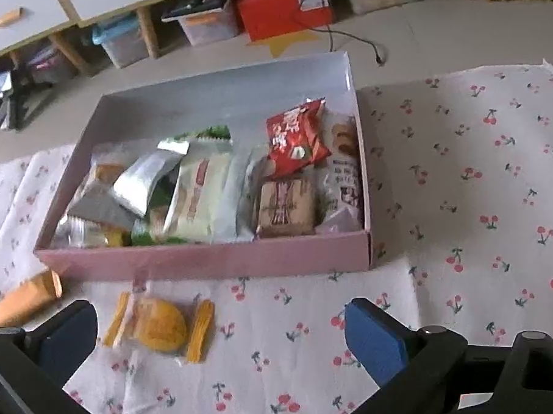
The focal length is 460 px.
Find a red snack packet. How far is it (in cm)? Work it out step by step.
Pixel: (293, 132)
Edges: (269, 141), (319, 136)
Size in the image = sqrt((319 - 269)**2 + (141 - 136)**2) = 50 px
True size ~ 3.7 cm
Depth = focal length * true size / size in the image = 460 * 3.7 / 50 = 34.0 cm
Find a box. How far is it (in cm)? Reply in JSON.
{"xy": [246, 96], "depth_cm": 42.7}
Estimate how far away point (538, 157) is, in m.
0.29
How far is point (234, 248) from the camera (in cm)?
28.6
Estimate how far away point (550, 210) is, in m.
0.26
